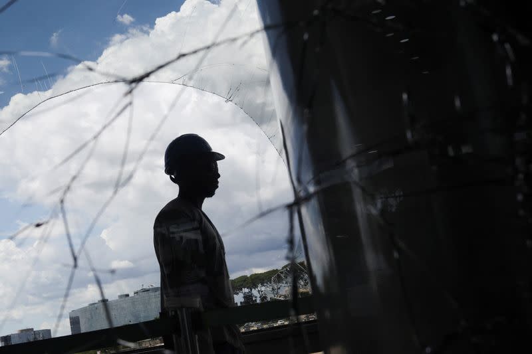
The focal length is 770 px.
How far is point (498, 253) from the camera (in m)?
1.823
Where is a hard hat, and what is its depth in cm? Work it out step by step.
Pixel: (187, 151)
Endpoints: (164, 156), (210, 145)
Size in pixels = √((210 − 164)² + (156 − 145)²) = 47 px
True size ≈ 22.0 cm
Distance = focal length × true size / size in pixels = 770 × 22.0 / 47 = 360.4 cm
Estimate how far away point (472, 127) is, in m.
1.837
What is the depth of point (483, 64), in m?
1.847
